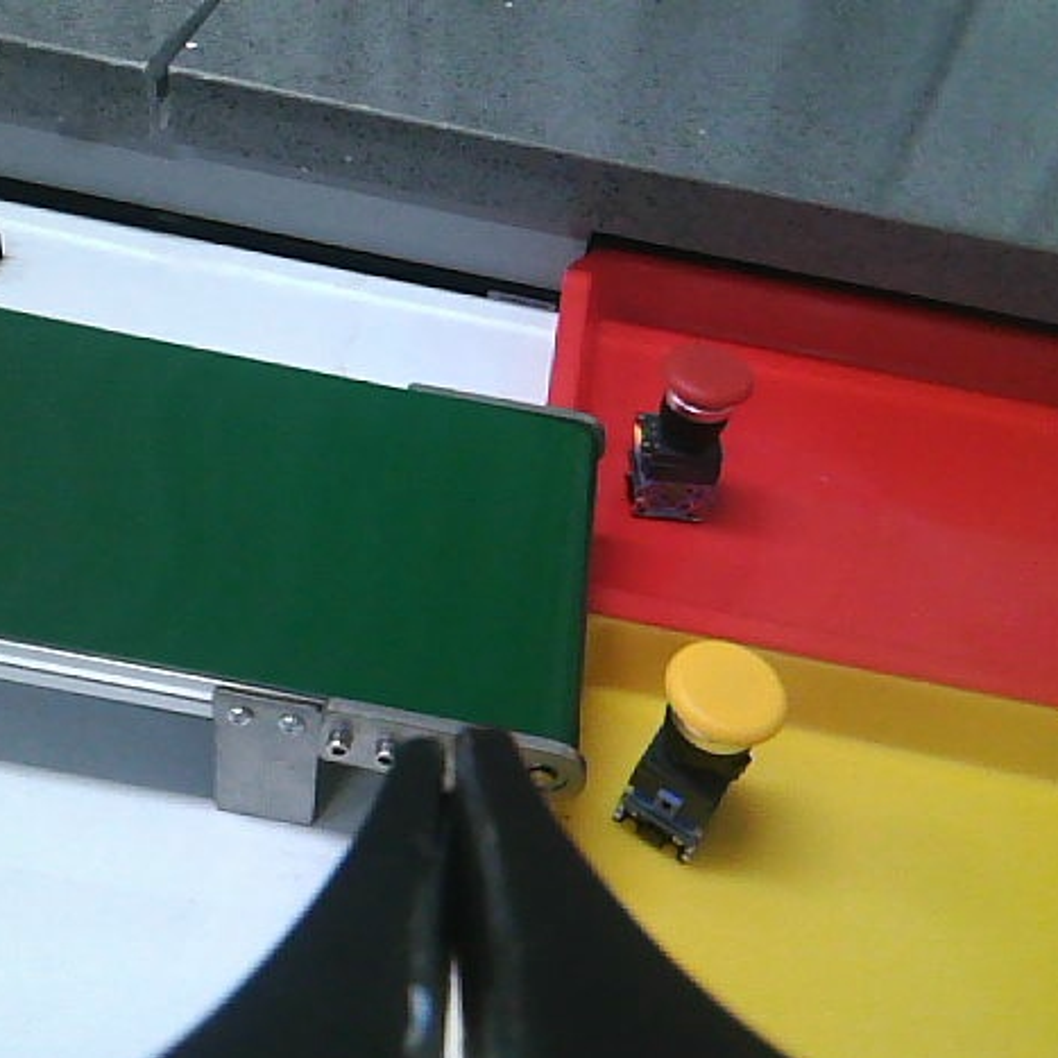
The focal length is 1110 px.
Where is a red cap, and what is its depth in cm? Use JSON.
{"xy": [707, 374], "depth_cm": 45.6}
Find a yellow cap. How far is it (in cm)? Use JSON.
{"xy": [721, 689], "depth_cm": 34.5}
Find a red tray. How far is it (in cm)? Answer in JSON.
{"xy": [952, 488], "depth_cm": 54.4}
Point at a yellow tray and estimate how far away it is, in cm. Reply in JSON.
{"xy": [934, 889], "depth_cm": 39.1}
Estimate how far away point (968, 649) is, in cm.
47.0
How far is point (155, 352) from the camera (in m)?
0.429
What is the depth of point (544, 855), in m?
0.087
